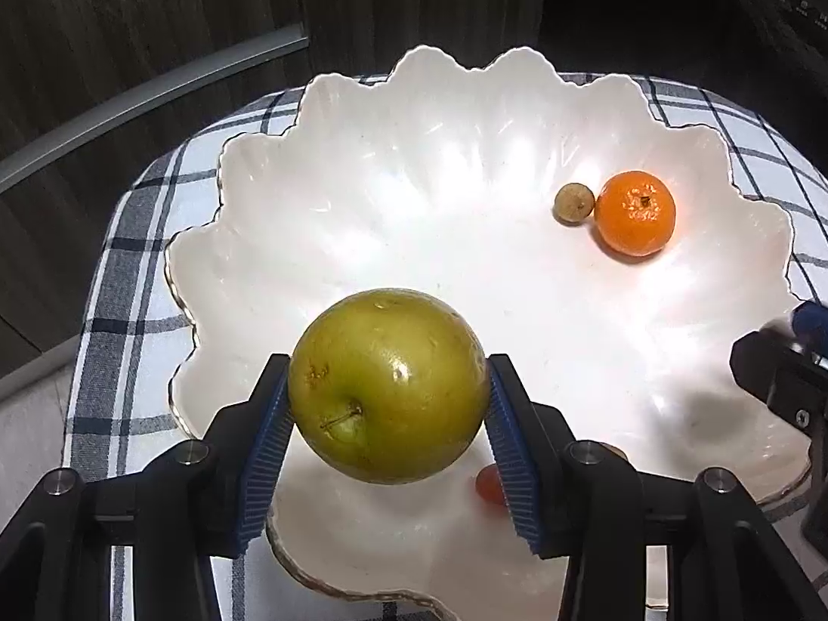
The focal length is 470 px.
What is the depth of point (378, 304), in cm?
10.1
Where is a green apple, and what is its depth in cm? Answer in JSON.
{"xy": [387, 375], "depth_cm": 9.0}
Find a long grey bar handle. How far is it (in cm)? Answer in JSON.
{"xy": [273, 44], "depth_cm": 52.9}
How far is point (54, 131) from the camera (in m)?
0.432
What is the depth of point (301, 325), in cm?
20.4
